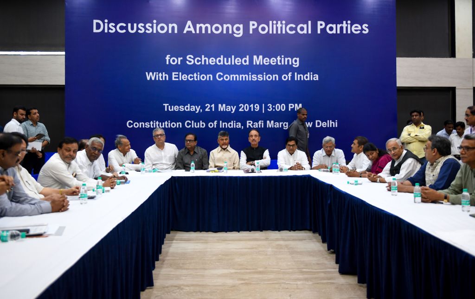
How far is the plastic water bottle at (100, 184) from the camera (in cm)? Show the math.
Endpoints: (100, 176), (99, 194)
Actual size ≈ 13.6 cm
Size in pixels = sqrt((100 - 99)^2 + (194 - 176)^2) = 18 px
Focal length ≈ 380 px
Distance = focal length * actual size / size in pixels = 380 * 13.6 / 18 = 287.1 cm
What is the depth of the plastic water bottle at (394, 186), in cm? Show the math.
Endpoints: (393, 177), (394, 195)
Actual size ≈ 12.9 cm
Size in pixels = sqrt((394 - 393)^2 + (195 - 177)^2) = 18 px
Distance = focal length * actual size / size in pixels = 380 * 12.9 / 18 = 272.3 cm
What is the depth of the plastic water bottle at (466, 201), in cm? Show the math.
Endpoints: (465, 188), (465, 211)
Actual size ≈ 13.0 cm
Size in pixels = 211 - 188 = 23 px
Distance = focal length * actual size / size in pixels = 380 * 13.0 / 23 = 214.8 cm
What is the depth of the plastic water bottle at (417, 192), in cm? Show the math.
Endpoints: (417, 183), (417, 202)
Actual size ≈ 12.6 cm
Size in pixels = 202 - 183 = 19 px
Distance = focal length * actual size / size in pixels = 380 * 12.6 / 19 = 252.0 cm
